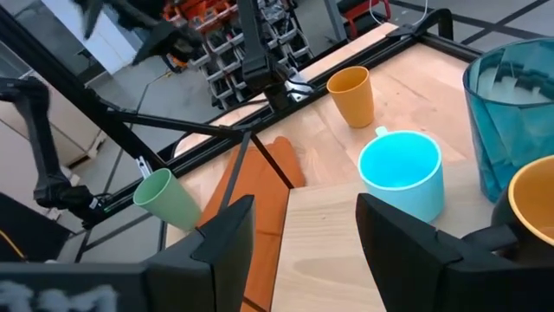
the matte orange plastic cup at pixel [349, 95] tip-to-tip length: 0.116 meters
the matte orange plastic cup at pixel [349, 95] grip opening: 0.069 meters
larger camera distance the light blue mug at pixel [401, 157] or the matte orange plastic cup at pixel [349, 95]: The matte orange plastic cup
